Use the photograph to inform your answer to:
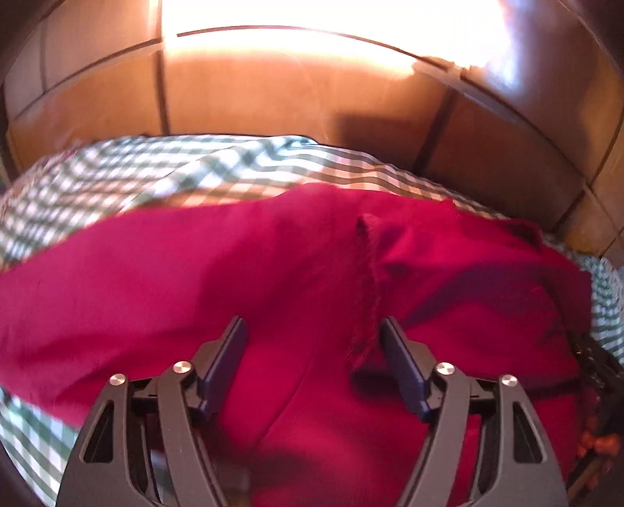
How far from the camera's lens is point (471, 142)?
0.266 m

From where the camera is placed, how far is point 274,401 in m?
0.102

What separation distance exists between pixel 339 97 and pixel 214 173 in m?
0.190

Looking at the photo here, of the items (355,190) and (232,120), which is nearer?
(355,190)

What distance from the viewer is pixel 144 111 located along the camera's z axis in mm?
262

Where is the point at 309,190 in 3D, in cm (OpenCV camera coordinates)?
(-0.4, -5.8, 19.0)

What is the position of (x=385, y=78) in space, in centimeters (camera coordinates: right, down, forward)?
(9.1, -23.2, 22.7)

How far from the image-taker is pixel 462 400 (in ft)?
0.177

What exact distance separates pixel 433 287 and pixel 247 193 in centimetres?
17.8

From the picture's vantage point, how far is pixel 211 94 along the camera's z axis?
0.258 m

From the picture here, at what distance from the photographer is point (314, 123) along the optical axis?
0.293 metres

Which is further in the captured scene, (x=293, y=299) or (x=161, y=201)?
(x=161, y=201)

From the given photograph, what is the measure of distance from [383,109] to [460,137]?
122 mm

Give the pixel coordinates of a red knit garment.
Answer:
[203, 273]

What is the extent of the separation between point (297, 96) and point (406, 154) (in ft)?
0.576

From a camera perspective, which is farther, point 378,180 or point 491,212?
point 491,212

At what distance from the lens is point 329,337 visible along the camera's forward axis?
0.424ft

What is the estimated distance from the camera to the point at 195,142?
278mm
